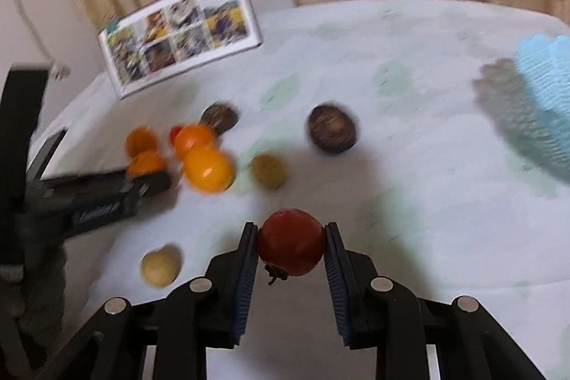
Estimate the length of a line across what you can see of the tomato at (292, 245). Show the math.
Real size ~ 2.8 cm
Endpoints: (279, 210), (303, 274)
Size in pixels = sqrt((303 - 279)**2 + (274 - 210)**2) = 68 px
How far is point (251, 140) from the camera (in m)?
0.266
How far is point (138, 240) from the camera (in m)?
0.211
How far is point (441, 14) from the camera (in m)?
0.387
